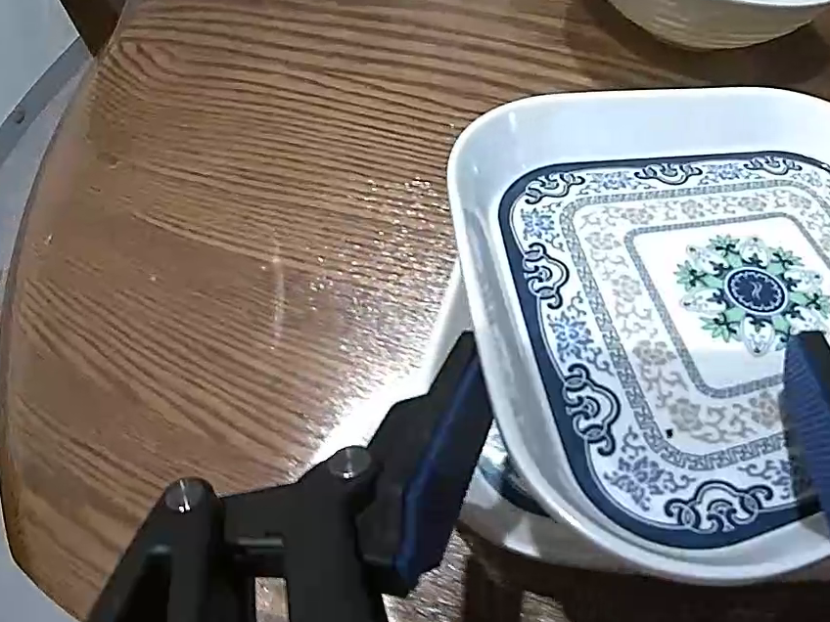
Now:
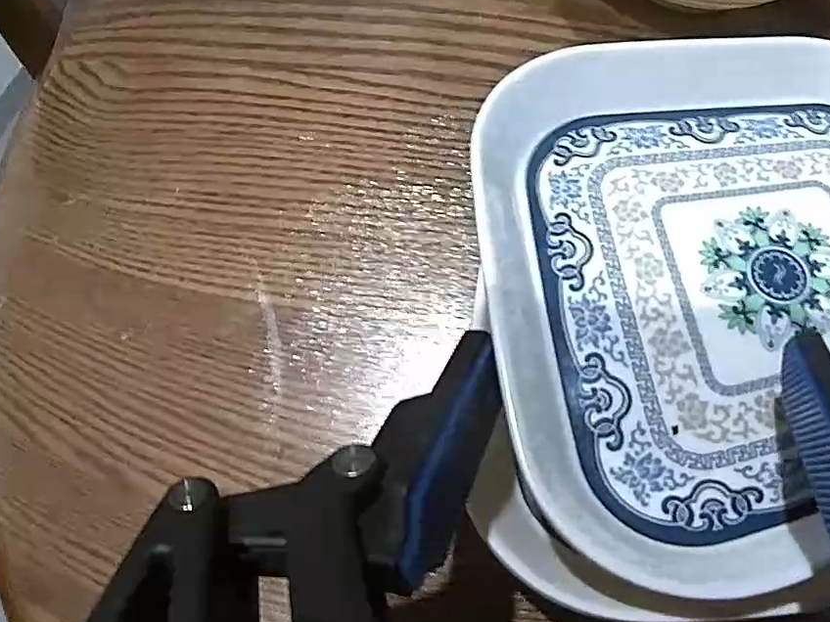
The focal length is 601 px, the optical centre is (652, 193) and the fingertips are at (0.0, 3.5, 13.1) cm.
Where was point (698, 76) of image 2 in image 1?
[662, 126]
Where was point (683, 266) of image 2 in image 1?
[660, 285]
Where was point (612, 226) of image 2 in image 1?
[586, 253]
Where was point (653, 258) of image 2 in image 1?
[629, 279]
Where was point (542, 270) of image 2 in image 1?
[520, 292]
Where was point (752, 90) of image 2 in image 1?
[713, 139]
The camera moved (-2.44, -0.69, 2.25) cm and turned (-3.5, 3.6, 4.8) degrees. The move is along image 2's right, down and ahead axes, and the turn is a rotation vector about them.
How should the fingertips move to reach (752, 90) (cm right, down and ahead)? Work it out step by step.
Match in image 1: (713, 139)
Lens distortion: small
Without the rotation = (713, 139) rotated by (3.5, -3.6, -4.8) degrees = (669, 99)
Disparity in x = 669 - 752 = -83 px
Pixels from centre = 669 - 652 = 17 px
Depth = (focal length × move right - pixels from centre × move ahead) / disparity = (601 × (-2.44) - 17 × 2.25) / (-83) = (-1466.44 - 38.25) / (-83) = -1504.69 / (-83) = 18.1 cm
Right of the camera = (x - centre x) × depth / focal length = (752 - 652) × 18.1 / 601 = 3.0 cm
Down from the camera = (y - centre y) × depth / focal length = (90 - 193) × 18.1 / 601 = -3.1 cm
From the fingertips = (right, down, depth) - fingertips = (3.0, -3.1, 18.1) - (0.0, 3.5, 13.1) = (3.0, -6.6, 5.0) cm
Is that point where the fingertips would close? no
